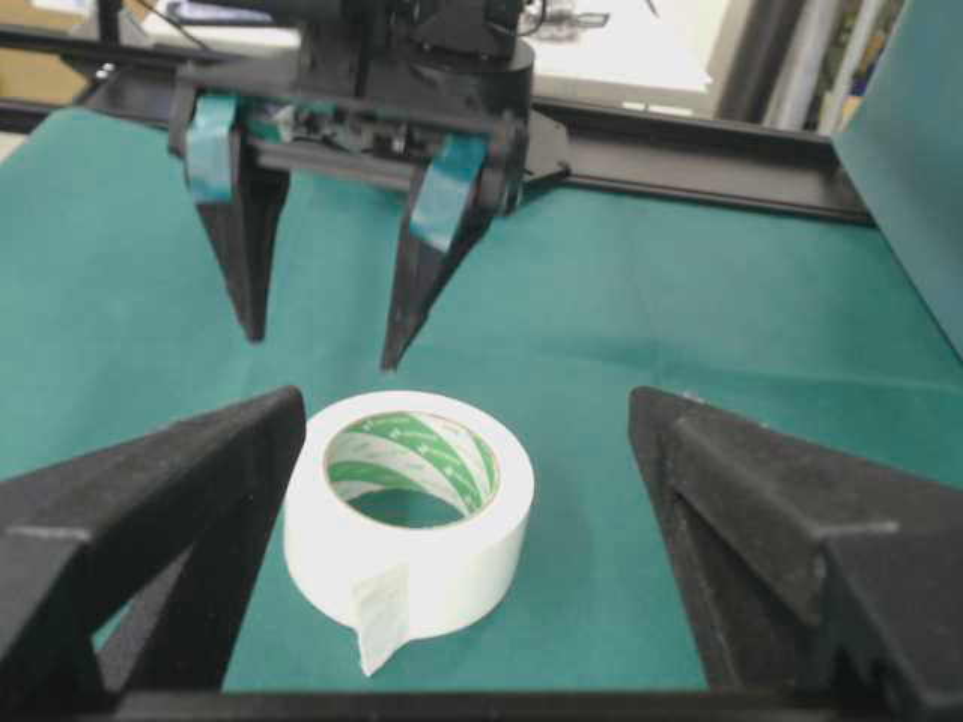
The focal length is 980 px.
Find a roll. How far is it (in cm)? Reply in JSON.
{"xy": [453, 558], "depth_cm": 39.0}
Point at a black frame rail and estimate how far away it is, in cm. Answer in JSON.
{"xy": [692, 143], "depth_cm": 93.5}
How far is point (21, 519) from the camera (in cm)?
9.2
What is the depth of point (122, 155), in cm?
75.1
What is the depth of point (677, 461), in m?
0.13
